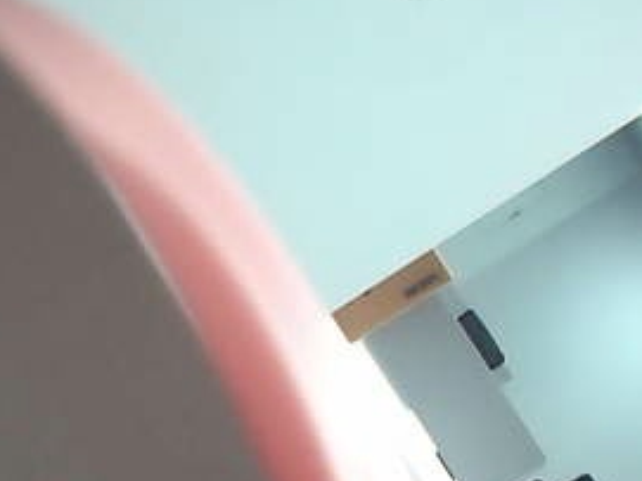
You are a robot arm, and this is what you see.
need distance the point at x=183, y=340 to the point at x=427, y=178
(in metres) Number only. 1.70
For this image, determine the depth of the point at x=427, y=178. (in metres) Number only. 2.20
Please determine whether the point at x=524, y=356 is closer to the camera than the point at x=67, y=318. no
